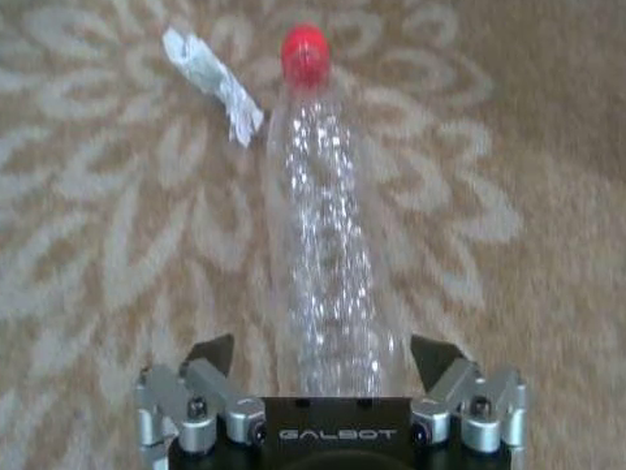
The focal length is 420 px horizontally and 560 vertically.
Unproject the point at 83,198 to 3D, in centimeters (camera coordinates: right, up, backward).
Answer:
(-14.0, 1.7, -25.1)

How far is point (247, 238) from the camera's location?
0.259 metres

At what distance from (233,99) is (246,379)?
141 millimetres

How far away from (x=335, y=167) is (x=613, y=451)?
0.671ft

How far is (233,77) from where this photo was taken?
305 mm

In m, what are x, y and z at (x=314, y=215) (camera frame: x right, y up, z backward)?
(0.001, 0.009, -0.261)

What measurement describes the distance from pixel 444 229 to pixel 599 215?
12.4 centimetres

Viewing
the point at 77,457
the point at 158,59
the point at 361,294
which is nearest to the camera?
the point at 77,457

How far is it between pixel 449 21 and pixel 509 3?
7.0 cm

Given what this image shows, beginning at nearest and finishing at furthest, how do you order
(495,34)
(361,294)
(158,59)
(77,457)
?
(77,457) < (361,294) < (158,59) < (495,34)

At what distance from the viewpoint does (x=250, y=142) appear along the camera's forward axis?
285 mm

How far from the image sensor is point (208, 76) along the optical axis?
0.288 meters

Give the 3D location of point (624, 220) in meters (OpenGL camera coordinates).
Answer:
(0.229, 0.008, -0.312)

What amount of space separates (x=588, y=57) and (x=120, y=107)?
39.4cm

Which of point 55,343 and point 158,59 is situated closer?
point 55,343

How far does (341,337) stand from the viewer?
0.787ft

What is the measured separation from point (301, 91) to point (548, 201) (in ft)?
0.620

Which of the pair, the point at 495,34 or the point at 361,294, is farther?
the point at 495,34

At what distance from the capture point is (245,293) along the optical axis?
246mm

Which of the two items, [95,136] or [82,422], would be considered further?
[95,136]

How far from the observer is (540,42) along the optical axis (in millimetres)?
373

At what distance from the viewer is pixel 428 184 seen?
29.6 centimetres

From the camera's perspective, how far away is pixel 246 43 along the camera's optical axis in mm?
318
